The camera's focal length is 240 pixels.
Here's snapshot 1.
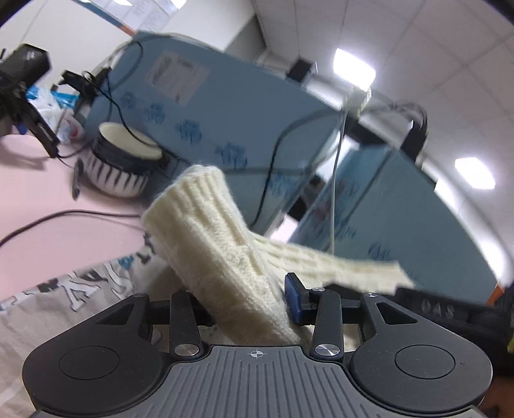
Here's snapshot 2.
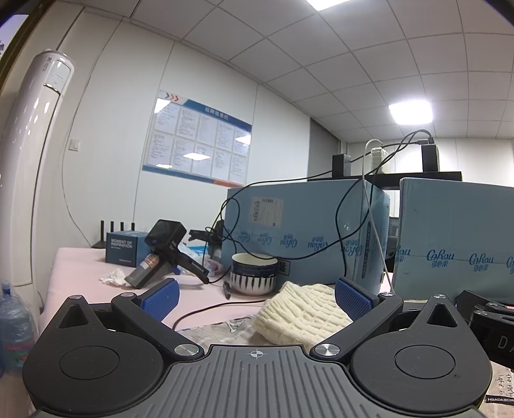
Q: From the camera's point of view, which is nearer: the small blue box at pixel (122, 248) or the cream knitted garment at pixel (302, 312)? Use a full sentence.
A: Comparing the small blue box at pixel (122, 248) with the cream knitted garment at pixel (302, 312), the nearer to the camera is the cream knitted garment.
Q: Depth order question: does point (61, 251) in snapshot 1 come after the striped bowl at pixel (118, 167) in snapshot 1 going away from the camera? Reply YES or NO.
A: NO
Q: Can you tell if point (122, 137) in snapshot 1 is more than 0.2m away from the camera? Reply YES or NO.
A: YES
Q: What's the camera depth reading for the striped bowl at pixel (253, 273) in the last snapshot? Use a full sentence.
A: The striped bowl at pixel (253, 273) in the last snapshot sits 0.517m from the camera.
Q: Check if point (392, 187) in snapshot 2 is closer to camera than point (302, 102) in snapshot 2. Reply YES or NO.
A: YES
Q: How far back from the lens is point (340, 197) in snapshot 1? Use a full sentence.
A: Relative to the camera, point (340, 197) in snapshot 1 sits at a depth of 0.321m.
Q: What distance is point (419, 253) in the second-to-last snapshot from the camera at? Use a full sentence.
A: From the lens, point (419, 253) in the second-to-last snapshot is about 0.311m away.
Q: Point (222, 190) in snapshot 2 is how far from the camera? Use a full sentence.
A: The z-distance from the camera to point (222, 190) in snapshot 2 is 2.464m.
